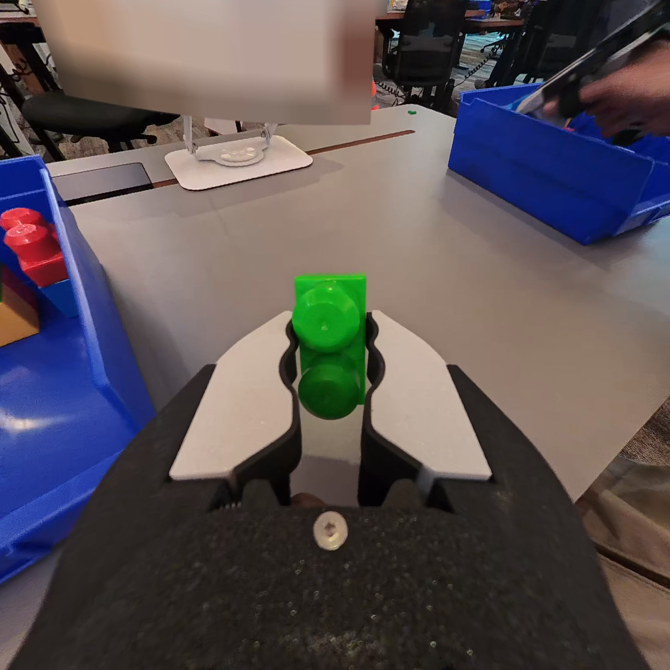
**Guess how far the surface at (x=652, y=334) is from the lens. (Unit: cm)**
26.9

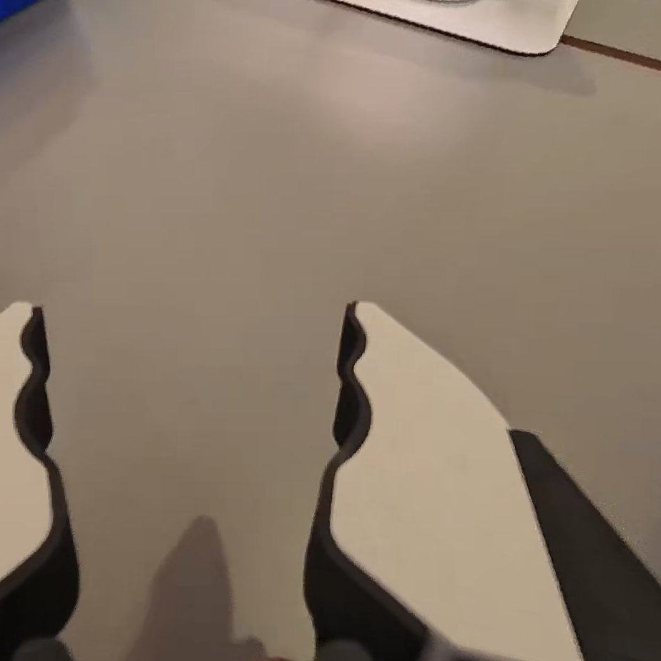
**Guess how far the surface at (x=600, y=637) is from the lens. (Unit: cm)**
6.9

